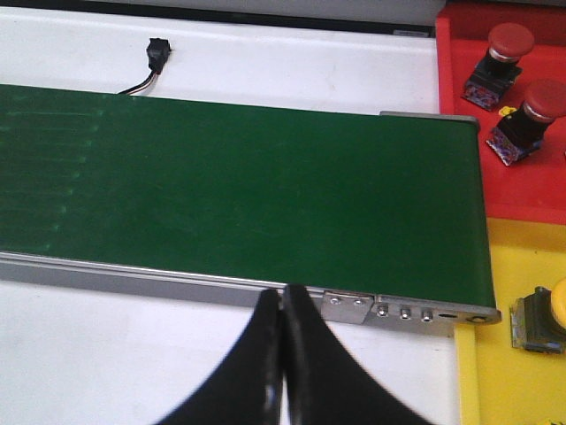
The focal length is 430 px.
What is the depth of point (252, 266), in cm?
29.7
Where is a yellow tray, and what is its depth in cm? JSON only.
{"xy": [511, 385], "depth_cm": 32.0}
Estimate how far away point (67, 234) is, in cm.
31.2
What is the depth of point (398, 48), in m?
0.487
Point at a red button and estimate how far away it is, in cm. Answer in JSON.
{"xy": [511, 40], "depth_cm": 37.9}
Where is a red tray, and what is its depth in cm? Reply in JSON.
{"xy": [523, 190], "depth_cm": 39.5}
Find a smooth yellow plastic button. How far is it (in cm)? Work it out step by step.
Location: (559, 292)
Endpoints: (558, 282), (558, 322)
Size in pixels = 322 - 282 = 40 px
Actual size ≈ 2.5 cm
Depth = focal length * actual size / size in pixels = 430 * 2.5 / 40 = 26.9 cm
